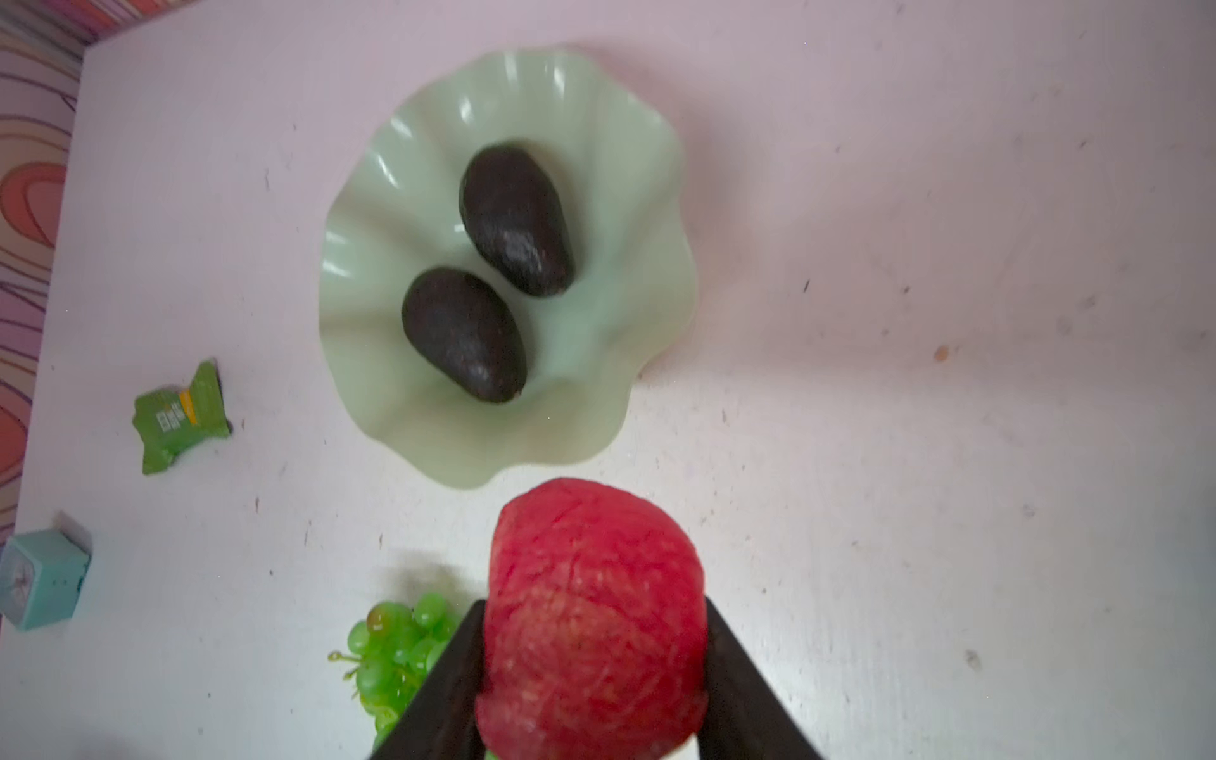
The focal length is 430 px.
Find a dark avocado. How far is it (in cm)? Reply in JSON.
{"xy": [458, 320], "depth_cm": 23.9}
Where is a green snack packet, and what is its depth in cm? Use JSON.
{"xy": [179, 415], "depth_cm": 34.7}
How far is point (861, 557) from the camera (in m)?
0.217
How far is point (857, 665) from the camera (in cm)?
21.2
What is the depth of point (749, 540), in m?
0.233
